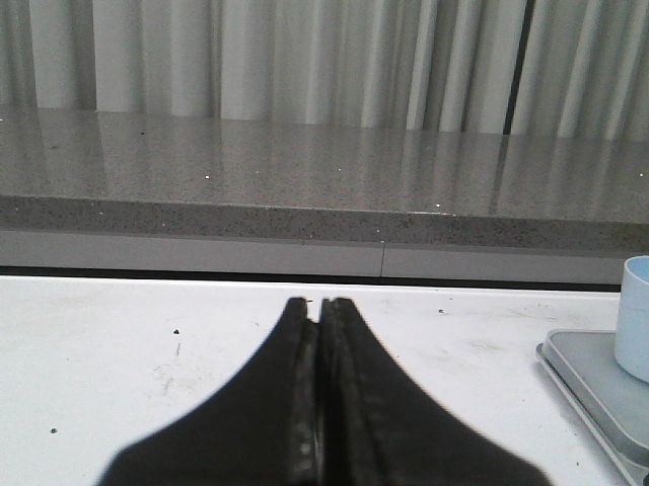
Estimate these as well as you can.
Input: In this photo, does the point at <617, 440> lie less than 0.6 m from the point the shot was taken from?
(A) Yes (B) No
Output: (A) Yes
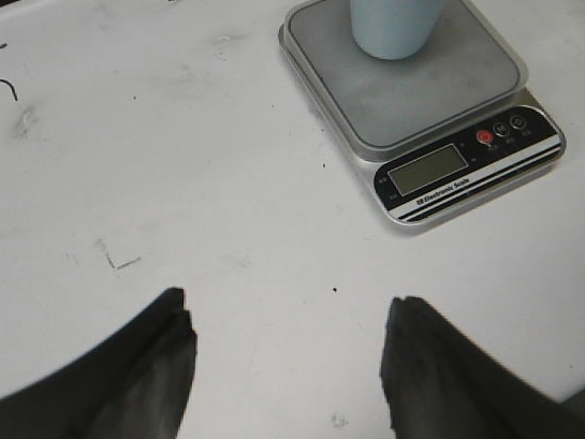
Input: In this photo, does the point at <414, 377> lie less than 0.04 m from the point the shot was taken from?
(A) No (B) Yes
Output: (A) No
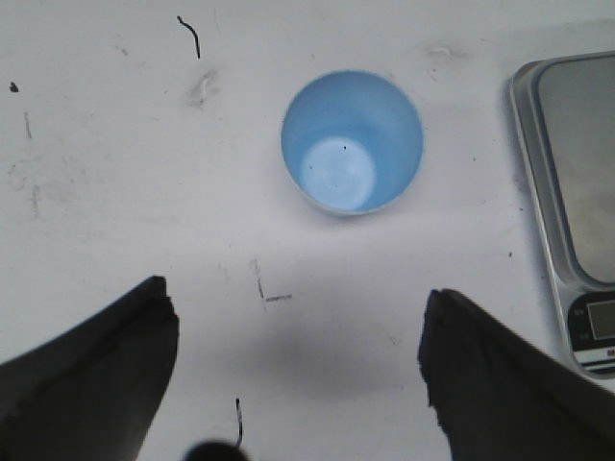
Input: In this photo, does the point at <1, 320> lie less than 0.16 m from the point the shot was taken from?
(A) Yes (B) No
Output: (B) No
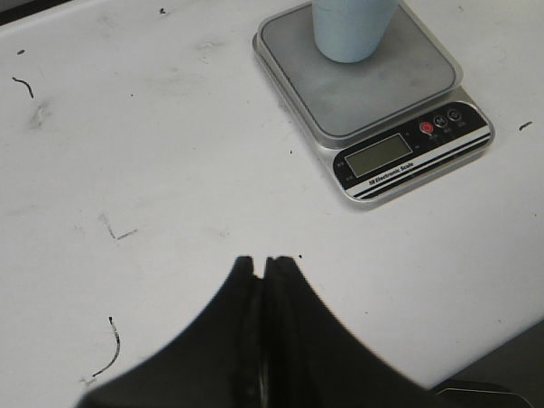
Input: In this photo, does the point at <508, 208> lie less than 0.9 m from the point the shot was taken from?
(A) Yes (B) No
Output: (A) Yes
